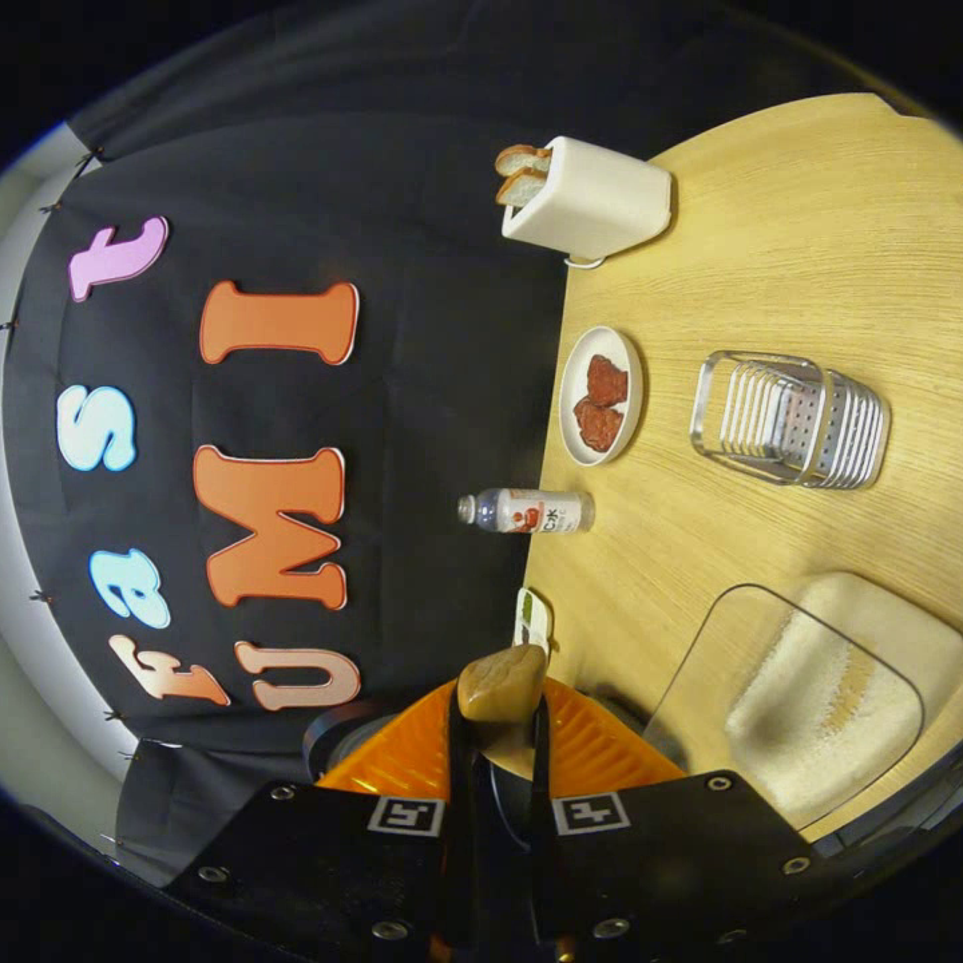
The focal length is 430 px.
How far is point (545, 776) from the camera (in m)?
0.078
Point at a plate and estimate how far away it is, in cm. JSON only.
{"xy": [605, 343], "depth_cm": 54.4}
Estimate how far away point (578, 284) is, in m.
0.657
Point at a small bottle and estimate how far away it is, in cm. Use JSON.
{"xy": [504, 510], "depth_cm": 57.0}
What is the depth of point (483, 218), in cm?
64.4
